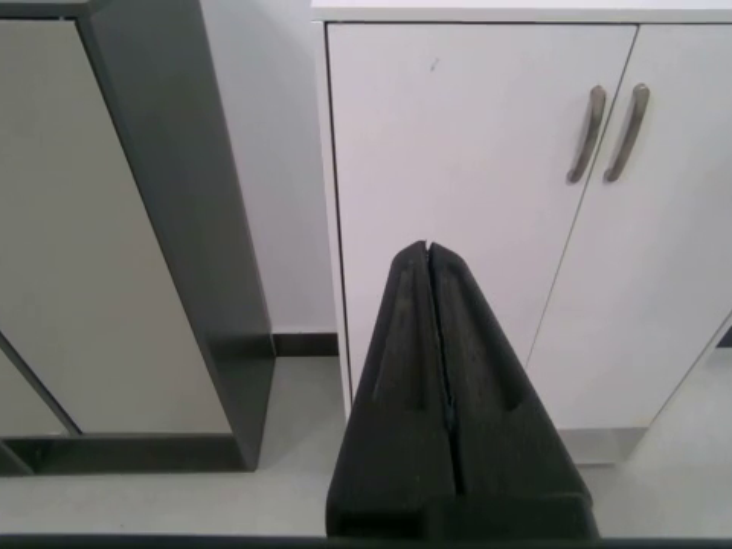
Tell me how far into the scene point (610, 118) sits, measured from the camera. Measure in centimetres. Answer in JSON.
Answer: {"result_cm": 49.0}
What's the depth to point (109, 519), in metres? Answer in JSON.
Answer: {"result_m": 0.938}
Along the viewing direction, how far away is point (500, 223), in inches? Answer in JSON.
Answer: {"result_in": 22.9}
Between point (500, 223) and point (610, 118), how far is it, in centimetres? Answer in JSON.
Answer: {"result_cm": 15.9}
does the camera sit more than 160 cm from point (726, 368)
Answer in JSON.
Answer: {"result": false}
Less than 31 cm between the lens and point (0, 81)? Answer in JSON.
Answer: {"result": false}
